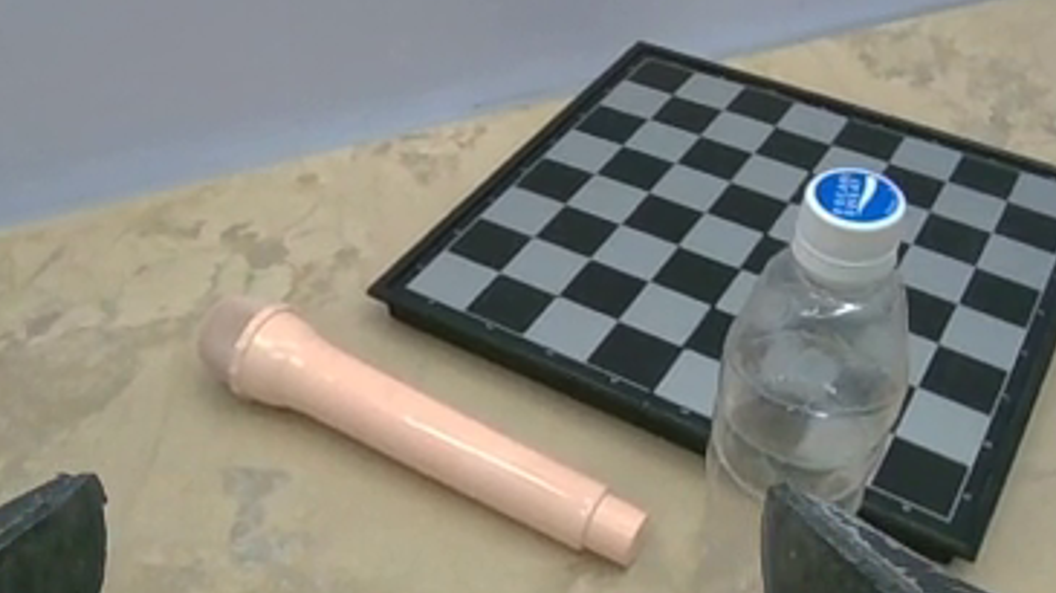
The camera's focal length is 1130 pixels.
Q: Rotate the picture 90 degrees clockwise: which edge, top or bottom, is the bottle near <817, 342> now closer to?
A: bottom
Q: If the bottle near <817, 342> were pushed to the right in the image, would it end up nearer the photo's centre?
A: no
